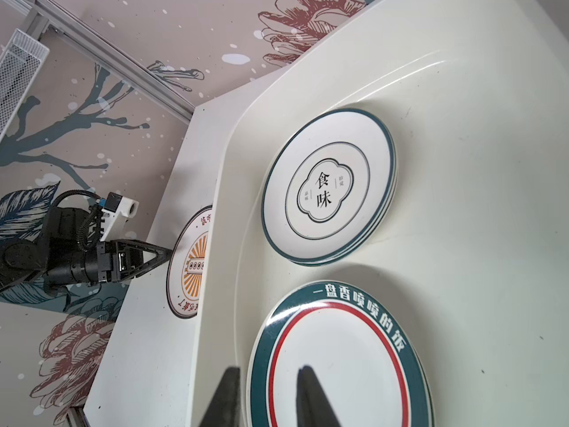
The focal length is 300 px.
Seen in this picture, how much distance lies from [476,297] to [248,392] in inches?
9.00

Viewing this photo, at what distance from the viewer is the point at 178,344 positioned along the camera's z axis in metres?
0.476

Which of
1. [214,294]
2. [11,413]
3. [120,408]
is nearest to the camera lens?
[214,294]

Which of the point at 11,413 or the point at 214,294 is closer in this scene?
the point at 214,294

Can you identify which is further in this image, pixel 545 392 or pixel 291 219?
pixel 291 219

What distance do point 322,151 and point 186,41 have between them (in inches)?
16.42

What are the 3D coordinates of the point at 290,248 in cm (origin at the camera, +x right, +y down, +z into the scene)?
(0.6, 3.8, 35.1)

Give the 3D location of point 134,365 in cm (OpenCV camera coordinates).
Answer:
(-27.4, 26.0, 53.6)

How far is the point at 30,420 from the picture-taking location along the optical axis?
0.609 m

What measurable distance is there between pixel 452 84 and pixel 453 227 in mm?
146

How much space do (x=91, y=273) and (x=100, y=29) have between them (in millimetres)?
497

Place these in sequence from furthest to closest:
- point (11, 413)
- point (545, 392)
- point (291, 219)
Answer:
point (11, 413), point (291, 219), point (545, 392)

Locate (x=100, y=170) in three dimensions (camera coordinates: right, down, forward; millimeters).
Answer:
(-439, -97, 687)

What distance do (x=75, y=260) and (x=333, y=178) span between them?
1.447ft

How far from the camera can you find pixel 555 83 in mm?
184

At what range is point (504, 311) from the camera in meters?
0.226

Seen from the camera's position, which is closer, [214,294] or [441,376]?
[441,376]

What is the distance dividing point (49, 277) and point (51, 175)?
0.256 m

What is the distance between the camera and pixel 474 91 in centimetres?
29.6

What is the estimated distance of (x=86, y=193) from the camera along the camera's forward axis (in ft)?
2.035

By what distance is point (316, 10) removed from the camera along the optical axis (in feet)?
1.501

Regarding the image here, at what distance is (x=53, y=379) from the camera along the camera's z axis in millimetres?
635

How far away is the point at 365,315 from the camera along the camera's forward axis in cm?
26.7
